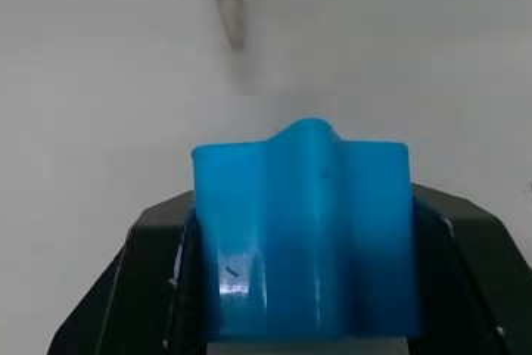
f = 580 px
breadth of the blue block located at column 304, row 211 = 3.0 centimeters
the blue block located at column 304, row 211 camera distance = 7.7 centimeters
